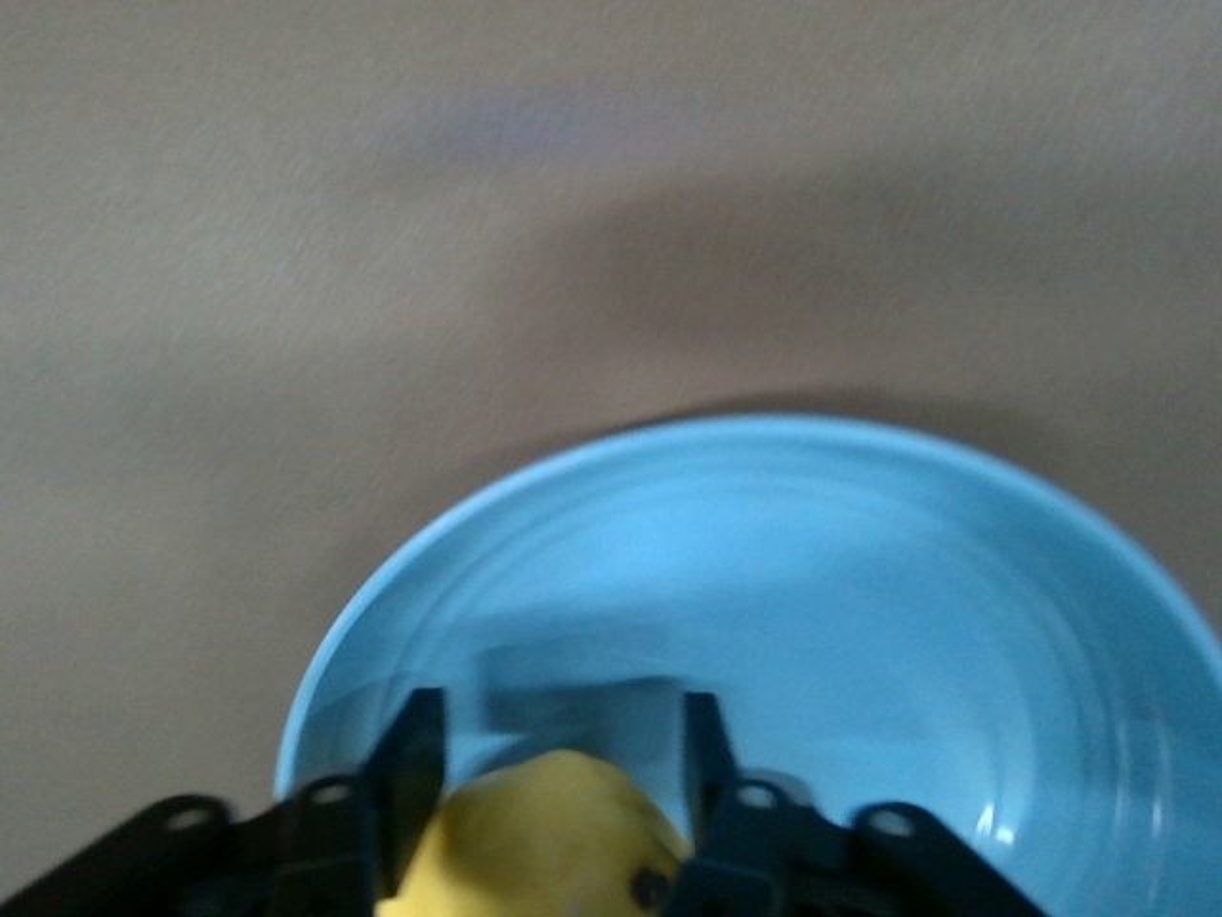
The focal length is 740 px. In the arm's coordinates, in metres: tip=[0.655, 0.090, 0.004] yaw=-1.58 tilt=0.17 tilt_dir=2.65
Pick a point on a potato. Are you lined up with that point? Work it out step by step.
Potato: pixel (543, 841)
Going straight down, the gripper lands at: (567, 730)
Offset right in the image: about -0.001 m
Offset up in the image: about -0.003 m
Image right, in the arm's axes = (cos(yaw), sin(yaw)) = (cos(-1.58), sin(-1.58)) = (-0.009, -1.000)
Image up, in the arm's axes = (-sin(yaw), cos(yaw)) = (1.000, -0.009)
Move = offset right * image right + offset up * image up = -0.001 * (-0.009, -1.000) + (-0.003) * (1.000, -0.009) = (-0.003, 0.001) m
Goal = tip + move = (0.655, 0.090) + (-0.003, 0.001) = (0.652, 0.091) m
Distance to move = sqrt((-0.003)^2 + 0.001^2) = 0.003 m
Lined up (within 0.02 m)? 0.003 < 0.02, so yes
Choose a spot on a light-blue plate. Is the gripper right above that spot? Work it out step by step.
Light-blue plate: pixel (860, 593)
Going straight down, the gripper lands at: (567, 730)
Offset right in the image: about 0.063 m
Offset up in the image: about 0.033 m
Image right, in the arm's axes = (cos(yaw), sin(yaw)) = (cos(-1.58), sin(-1.58)) = (-0.009, -1.000)
Image up, in the arm's axes = (-sin(yaw), cos(yaw)) = (1.000, -0.009)
Move = offset right * image right + offset up * image up = 0.063 * (-0.009, -1.000) + 0.033 * (1.000, -0.009) = (0.032, -0.063) m
Goal = tip + move = (0.655, 0.090) + (0.032, -0.063) = (0.687, 0.027) m
Distance to move = sqrt(0.032^2 + (-0.063)^2) = 0.071 m
Lined up (within 0.02 m)? 0.071 >= 0.02, so no
